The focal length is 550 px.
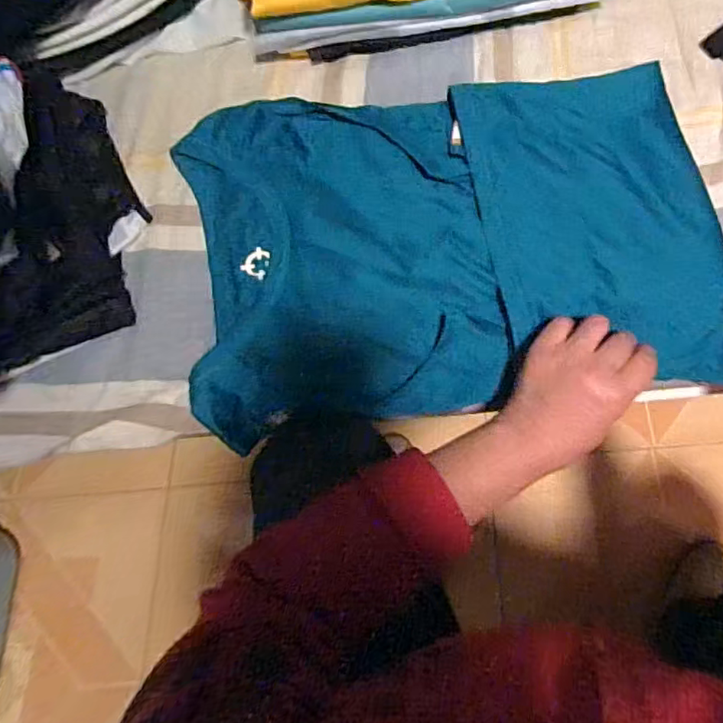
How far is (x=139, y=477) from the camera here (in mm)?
976

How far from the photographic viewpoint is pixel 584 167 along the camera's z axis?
1.379 feet

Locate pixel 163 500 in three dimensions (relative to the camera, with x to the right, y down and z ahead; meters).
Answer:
(-0.288, 0.198, 0.970)

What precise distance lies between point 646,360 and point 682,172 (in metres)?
0.17

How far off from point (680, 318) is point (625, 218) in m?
0.09

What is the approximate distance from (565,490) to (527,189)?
53.6 cm

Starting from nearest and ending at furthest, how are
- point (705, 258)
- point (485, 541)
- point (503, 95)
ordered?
point (705, 258) → point (503, 95) → point (485, 541)

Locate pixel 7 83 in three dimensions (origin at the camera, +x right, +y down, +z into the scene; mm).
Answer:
(-275, -225, 457)

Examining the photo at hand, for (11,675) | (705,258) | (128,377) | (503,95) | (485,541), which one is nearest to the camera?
(705,258)

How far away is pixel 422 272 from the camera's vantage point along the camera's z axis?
456mm

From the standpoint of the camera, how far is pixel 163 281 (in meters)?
0.50

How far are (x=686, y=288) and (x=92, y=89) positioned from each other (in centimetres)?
59.0

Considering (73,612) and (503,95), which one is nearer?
(503,95)

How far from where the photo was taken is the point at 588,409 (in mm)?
365

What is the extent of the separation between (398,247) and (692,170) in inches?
10.34

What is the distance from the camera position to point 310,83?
0.53 metres

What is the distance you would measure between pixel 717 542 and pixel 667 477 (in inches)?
4.04

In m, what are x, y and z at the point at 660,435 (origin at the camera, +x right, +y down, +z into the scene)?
(0.452, 0.111, 0.788)

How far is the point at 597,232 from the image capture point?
41.7 cm

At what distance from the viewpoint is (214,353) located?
19.04 inches

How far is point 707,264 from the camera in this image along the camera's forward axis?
0.39 metres

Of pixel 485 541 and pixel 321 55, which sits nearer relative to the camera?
pixel 321 55

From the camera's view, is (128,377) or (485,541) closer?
(128,377)
